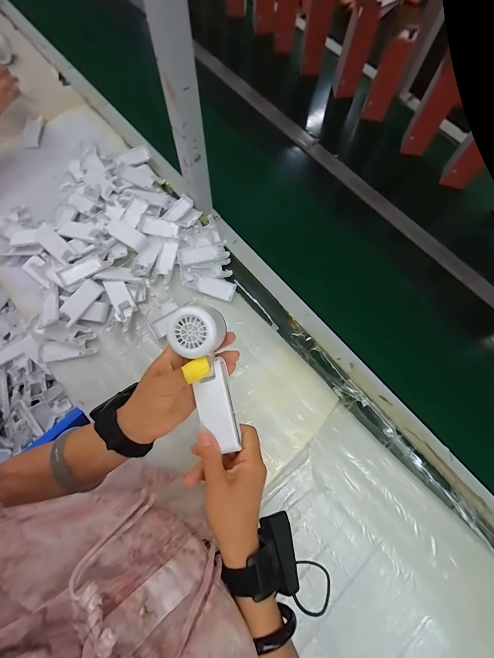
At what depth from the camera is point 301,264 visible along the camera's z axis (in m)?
0.84

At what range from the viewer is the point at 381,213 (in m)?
0.78

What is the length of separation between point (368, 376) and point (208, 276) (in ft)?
1.22

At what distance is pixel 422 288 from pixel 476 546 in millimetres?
572

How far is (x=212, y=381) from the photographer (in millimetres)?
330

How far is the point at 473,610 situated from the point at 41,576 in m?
0.58

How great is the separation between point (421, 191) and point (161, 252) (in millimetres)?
750

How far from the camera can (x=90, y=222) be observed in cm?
60.8

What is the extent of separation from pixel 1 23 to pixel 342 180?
108.7 cm

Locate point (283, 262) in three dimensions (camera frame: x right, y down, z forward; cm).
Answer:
(10.4, -18.7, 83.2)

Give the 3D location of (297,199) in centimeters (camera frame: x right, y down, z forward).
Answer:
(13.6, -34.9, 78.8)

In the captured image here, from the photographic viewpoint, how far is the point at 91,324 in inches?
22.07

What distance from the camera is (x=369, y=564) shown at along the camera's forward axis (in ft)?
1.50

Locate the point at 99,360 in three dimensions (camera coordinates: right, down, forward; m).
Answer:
(-0.279, 0.059, 0.554)

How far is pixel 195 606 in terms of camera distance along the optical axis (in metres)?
0.22

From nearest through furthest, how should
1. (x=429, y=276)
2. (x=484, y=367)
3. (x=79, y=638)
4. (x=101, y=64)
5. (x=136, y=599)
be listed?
(x=79, y=638)
(x=136, y=599)
(x=484, y=367)
(x=429, y=276)
(x=101, y=64)

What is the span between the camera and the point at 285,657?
29.1 centimetres

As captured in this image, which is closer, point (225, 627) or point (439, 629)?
point (225, 627)

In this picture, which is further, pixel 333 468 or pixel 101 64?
pixel 101 64

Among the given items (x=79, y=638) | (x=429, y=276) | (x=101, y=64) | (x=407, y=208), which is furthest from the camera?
(x=101, y=64)

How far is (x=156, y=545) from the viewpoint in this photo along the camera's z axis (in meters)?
0.25

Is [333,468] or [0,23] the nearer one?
[333,468]

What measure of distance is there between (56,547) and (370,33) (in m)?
1.11
